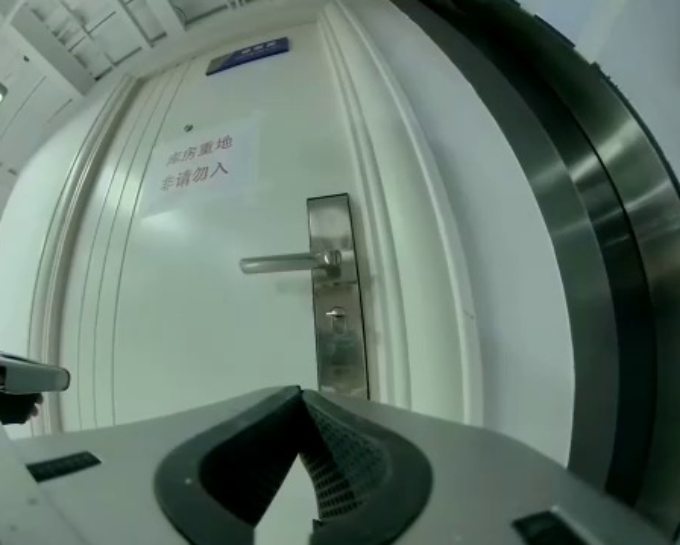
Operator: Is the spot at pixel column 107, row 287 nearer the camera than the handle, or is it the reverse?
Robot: the handle
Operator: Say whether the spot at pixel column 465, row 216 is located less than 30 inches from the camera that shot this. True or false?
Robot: true
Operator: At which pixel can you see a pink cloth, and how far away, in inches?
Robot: not in this picture
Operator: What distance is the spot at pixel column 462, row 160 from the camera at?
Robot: 14.5 inches
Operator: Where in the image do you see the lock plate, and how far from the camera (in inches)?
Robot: column 339, row 302, 13.2 inches
